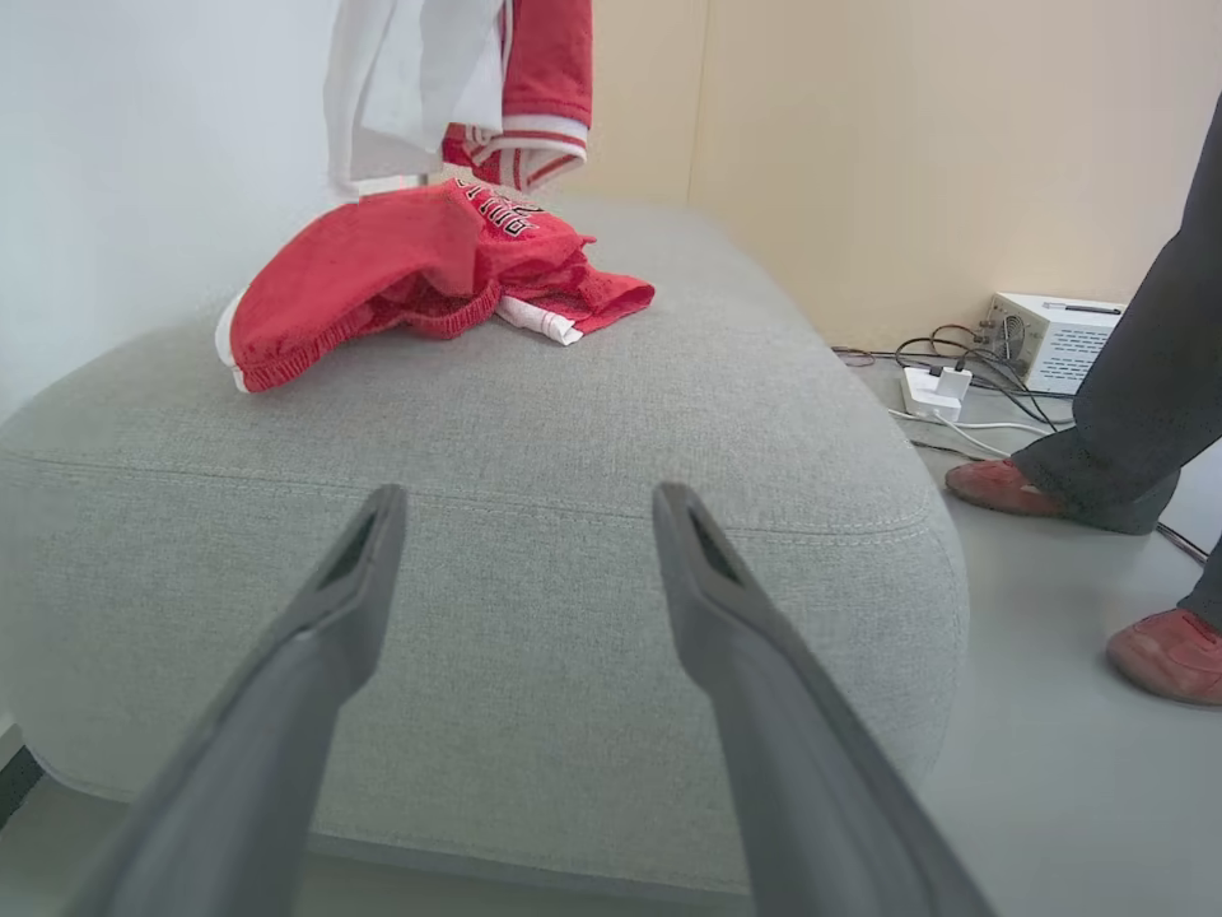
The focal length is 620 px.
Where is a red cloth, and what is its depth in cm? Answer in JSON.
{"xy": [411, 259], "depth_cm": 30.1}
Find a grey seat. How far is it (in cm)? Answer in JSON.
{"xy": [168, 492], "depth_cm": 29.4}
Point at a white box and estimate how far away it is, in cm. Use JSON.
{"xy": [1045, 329], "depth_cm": 115.5}
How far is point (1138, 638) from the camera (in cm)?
58.0
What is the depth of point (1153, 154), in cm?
113.6
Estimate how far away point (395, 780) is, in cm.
31.2
